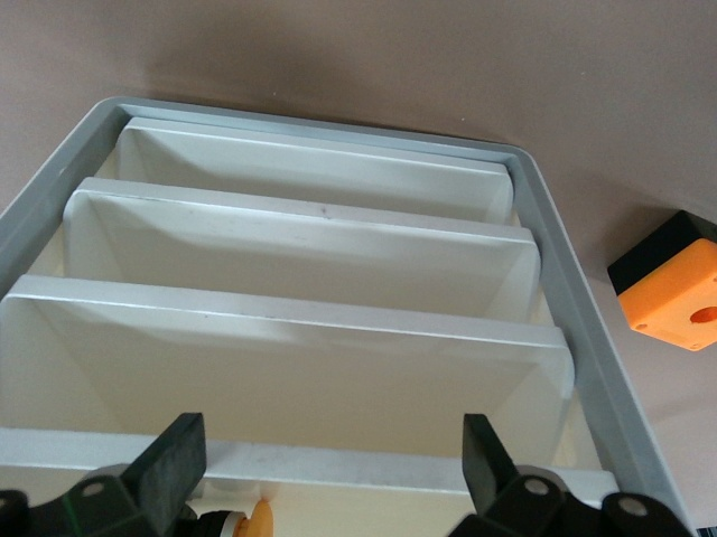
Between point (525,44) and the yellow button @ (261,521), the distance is 280mm.
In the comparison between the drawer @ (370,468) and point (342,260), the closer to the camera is the drawer @ (370,468).
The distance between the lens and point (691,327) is 335mm.
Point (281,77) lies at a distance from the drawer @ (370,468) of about 235mm.
